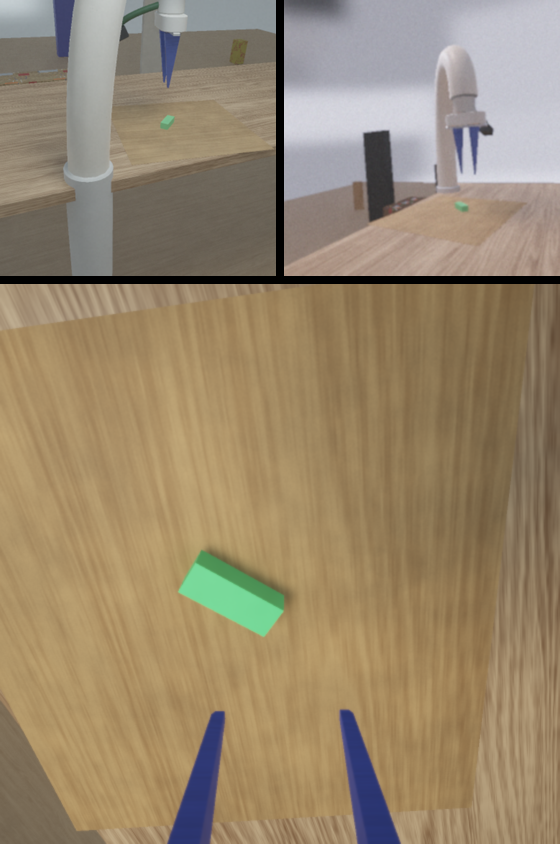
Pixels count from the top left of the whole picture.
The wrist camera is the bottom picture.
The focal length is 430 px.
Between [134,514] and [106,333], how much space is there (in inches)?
3.08

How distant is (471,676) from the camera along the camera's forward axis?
25.3cm

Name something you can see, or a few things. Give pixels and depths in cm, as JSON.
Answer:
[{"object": "block", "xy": [232, 593], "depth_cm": 21.2}]

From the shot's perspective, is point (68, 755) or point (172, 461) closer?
point (172, 461)

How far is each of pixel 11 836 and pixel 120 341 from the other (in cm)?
186.9

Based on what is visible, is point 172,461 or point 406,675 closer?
point 172,461

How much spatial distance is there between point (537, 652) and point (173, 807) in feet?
0.870

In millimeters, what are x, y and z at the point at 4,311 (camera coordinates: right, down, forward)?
(-111, -102, 174)

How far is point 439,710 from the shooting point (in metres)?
0.265

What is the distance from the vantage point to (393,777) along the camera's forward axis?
293 mm

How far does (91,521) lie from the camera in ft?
0.699

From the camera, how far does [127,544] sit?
0.218 meters

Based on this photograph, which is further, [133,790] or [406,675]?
[133,790]

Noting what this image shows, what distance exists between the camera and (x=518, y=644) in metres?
0.242

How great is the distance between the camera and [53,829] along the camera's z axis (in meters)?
1.458

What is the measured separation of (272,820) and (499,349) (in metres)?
0.325

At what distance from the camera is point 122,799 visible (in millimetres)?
308

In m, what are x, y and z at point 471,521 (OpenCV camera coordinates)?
(0.093, -0.021, 0.210)
